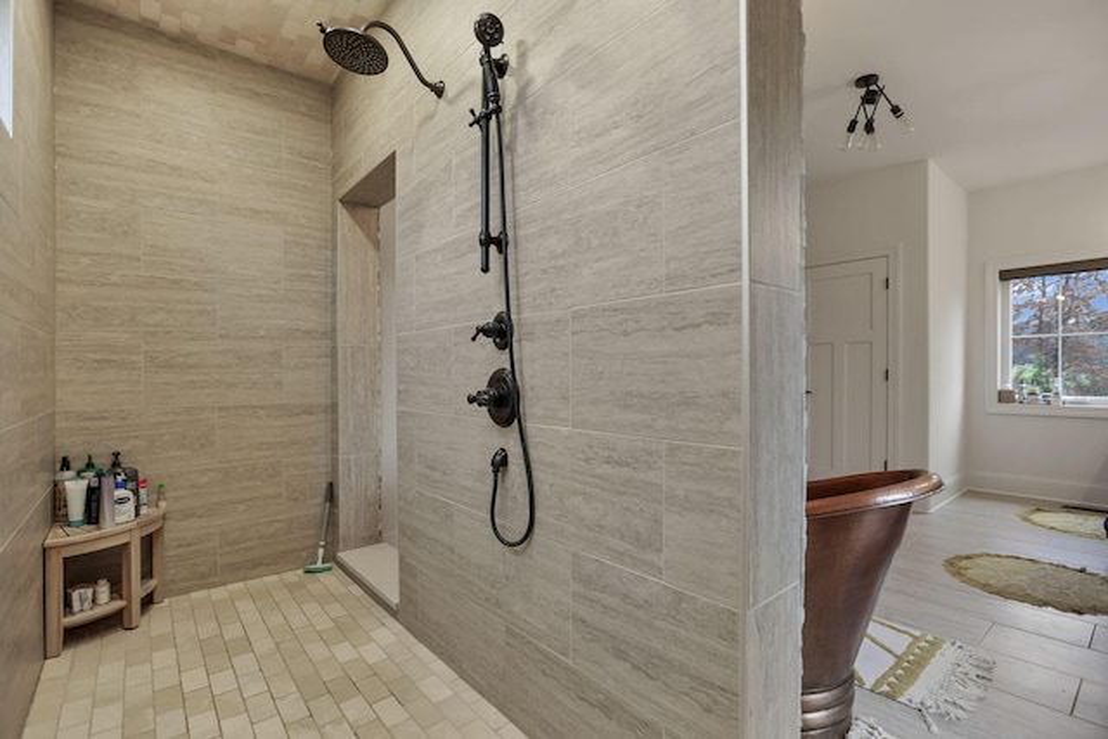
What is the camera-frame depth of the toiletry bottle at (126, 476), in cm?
240.8
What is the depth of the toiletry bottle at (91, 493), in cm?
227.0
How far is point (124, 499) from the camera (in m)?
2.30
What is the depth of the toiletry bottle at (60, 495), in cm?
226.2
